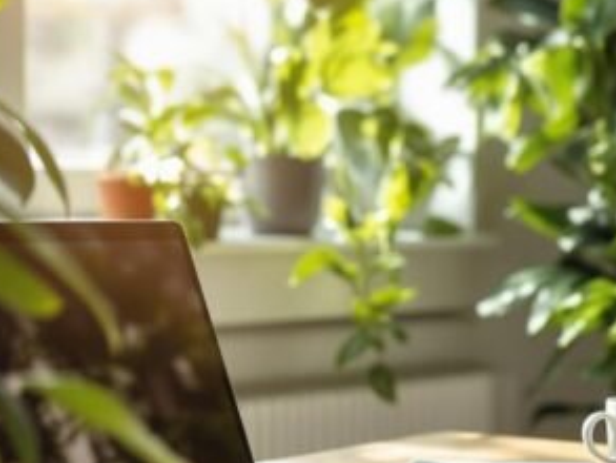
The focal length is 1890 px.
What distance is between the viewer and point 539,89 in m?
3.52

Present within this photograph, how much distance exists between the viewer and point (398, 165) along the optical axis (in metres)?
3.58

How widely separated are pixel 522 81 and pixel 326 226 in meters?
0.46

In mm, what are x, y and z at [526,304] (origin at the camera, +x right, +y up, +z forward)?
(471, -156, 4067)

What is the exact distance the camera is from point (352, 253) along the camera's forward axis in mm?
3640

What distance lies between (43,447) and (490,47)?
7.84 feet

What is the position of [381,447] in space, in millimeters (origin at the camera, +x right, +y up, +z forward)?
(85, -250, 2190)

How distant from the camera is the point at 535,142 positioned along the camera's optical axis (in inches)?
139

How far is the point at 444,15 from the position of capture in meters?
3.95

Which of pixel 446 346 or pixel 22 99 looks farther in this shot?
pixel 446 346

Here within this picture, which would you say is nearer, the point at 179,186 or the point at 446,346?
the point at 179,186

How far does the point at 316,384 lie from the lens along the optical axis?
3.63 metres

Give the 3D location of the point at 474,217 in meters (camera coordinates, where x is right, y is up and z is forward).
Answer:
(0.34, 0.03, 3.91)

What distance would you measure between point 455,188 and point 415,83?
12.6 inches

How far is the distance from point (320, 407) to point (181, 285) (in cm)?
180

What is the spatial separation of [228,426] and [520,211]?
1.86 metres

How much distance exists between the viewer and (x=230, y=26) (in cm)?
362

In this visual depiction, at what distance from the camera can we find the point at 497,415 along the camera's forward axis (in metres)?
4.03

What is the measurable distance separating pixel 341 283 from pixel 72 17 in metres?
0.72

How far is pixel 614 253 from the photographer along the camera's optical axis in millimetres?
3431
